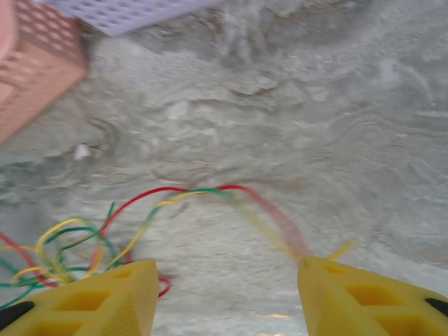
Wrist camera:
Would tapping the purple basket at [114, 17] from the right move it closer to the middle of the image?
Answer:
no
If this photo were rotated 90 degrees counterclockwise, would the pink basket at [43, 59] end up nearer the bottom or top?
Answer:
bottom
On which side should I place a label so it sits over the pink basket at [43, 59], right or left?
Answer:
left
